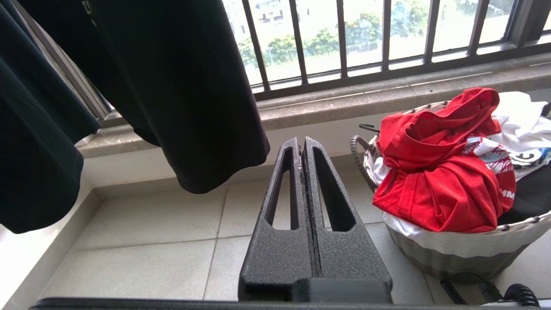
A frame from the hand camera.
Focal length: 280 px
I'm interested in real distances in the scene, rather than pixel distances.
Prompt: Next, the distance between point 147,190 and point 401,108.
Response: 1027 mm

Prompt: Check whether the distance from the camera to point 147,190 exceeds 2100 mm.
Response: no

Prompt: Say how much deeper point 165,203 sits than point 493,130.
Response: 587 mm

Prompt: Point 177,92 or point 401,108, which one's closer?
Response: point 177,92

Prompt: In terms of distance from the camera, does point 342,93 exceed point 183,94?
Response: yes

